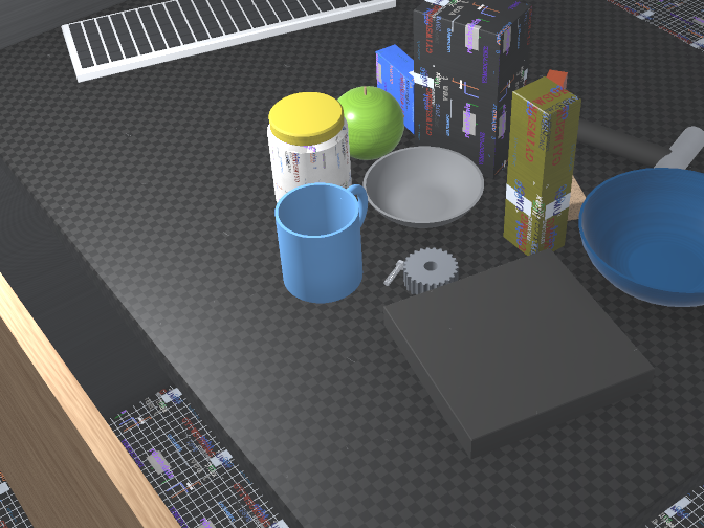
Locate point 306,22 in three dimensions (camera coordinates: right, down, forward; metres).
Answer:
(-0.060, -0.319, 1.436)

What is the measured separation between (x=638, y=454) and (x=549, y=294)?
176 millimetres

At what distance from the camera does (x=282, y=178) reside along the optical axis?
113.3 cm

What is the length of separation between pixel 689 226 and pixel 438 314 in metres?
0.289

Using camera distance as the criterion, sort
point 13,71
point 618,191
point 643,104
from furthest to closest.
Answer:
1. point 13,71
2. point 643,104
3. point 618,191

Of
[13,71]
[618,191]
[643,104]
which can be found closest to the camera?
[618,191]

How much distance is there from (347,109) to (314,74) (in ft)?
0.639

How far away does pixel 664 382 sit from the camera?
38.59 inches

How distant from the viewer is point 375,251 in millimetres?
1123

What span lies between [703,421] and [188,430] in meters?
1.183

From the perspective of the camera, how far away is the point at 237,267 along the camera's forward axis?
1.116 m

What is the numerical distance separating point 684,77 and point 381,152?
1.305 feet

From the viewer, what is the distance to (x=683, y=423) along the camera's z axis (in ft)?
3.105

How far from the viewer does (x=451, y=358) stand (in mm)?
976

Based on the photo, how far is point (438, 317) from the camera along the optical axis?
1013mm

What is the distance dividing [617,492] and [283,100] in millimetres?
515

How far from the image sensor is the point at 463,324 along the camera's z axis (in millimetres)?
1006

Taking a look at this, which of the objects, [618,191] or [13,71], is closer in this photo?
[618,191]

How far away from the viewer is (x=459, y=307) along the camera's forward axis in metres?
1.022

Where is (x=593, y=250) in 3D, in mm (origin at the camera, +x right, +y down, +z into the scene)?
(226, -12, 1024)

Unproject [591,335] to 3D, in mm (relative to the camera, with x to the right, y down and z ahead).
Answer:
(216, 65, 988)
